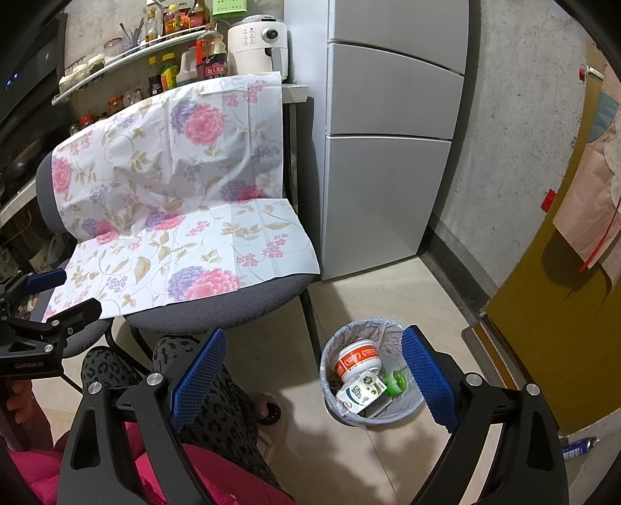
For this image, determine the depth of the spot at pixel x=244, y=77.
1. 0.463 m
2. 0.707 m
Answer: 1
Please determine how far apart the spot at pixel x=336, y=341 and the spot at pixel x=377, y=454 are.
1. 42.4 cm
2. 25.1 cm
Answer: 1
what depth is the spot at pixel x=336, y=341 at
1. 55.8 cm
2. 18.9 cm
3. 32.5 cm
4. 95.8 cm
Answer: 1
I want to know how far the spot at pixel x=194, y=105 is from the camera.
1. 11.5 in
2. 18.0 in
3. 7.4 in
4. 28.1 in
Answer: 2
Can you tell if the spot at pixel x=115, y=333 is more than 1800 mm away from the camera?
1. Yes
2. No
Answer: 2
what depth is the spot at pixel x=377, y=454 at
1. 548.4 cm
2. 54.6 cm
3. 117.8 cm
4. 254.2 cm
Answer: 2
